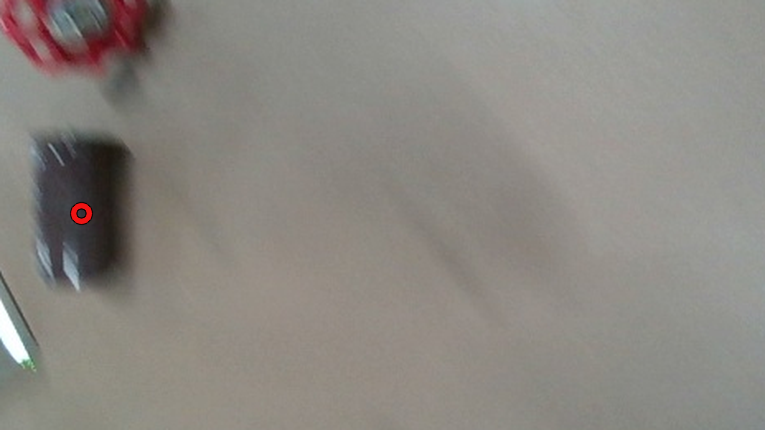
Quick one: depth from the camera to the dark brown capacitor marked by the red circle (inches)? 10 in
